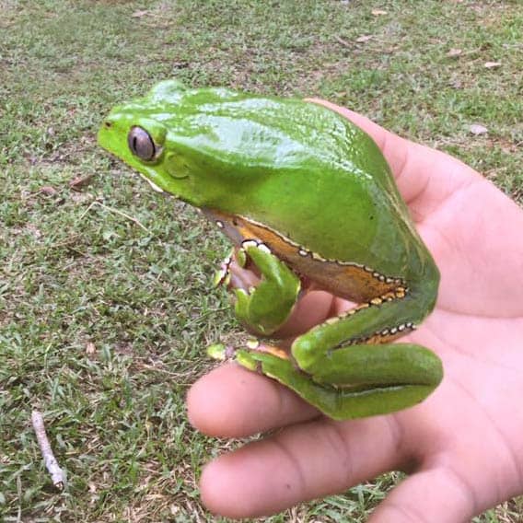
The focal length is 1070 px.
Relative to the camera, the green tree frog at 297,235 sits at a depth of 370 mm.
